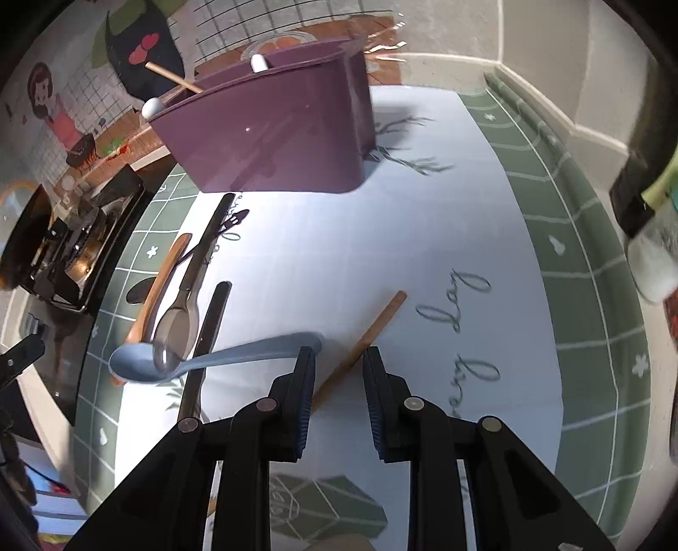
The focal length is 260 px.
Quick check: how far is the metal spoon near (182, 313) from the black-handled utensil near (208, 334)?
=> approx 3.0 cm
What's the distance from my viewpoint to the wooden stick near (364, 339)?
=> Estimated at 13.5 cm.
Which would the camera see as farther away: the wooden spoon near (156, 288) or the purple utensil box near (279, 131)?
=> The wooden spoon, I'd say.
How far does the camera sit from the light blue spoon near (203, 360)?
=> It's about 14.3 cm away.
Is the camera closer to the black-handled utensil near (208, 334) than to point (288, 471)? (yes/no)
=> No
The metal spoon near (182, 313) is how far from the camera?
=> Looks like 16.2 cm.
